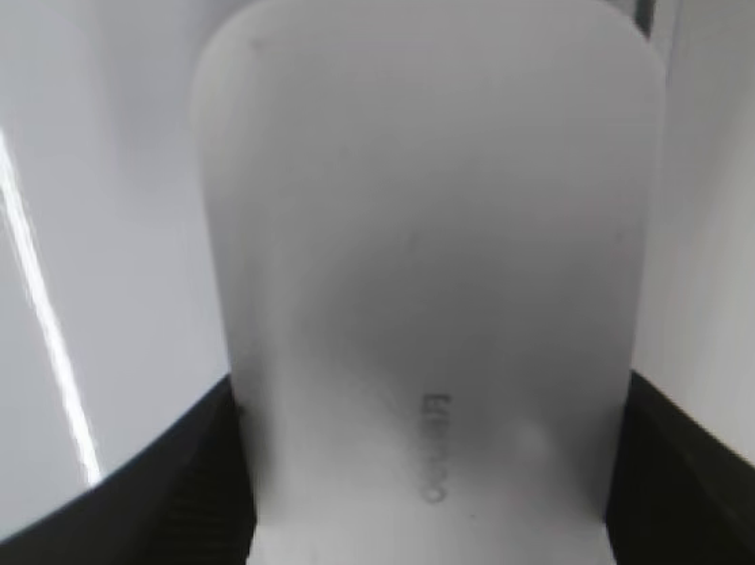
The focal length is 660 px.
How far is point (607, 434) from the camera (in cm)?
10.6
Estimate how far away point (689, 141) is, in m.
0.14
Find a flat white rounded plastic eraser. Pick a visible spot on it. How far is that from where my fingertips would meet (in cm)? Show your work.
Where the fingertips would meet: at (430, 412), depth ≈ 12.1 cm
Flat white rounded plastic eraser: at (431, 258), depth ≈ 9.3 cm
Ahead = object depth - fingertip depth = 9.3 - 12.1 = -2.8 cm
Right of the fingertips ≈ 0.0 cm
Down from the fingertips ≈ -2.8 cm
Distance = √(ahead² + right² + down²) = √((-2.8)² + 0.0² + (-2.8)²) = 4.0 cm
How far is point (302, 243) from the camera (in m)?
0.09
